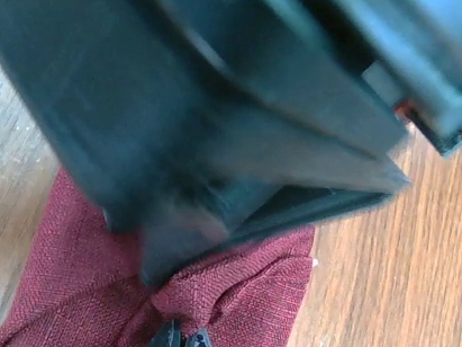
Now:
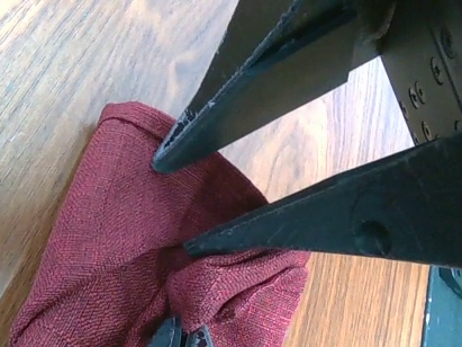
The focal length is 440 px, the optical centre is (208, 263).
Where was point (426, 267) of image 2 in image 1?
out of view
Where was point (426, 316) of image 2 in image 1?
out of view
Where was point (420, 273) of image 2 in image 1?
out of view
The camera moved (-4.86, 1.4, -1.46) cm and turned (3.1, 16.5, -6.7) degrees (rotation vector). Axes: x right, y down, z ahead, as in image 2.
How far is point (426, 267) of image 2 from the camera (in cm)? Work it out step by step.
In image 1: out of view, so can't triangulate
Depth ≈ 34.7 cm
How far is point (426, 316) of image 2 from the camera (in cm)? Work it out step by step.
In image 1: out of view, so can't triangulate
Depth ≈ 33.0 cm
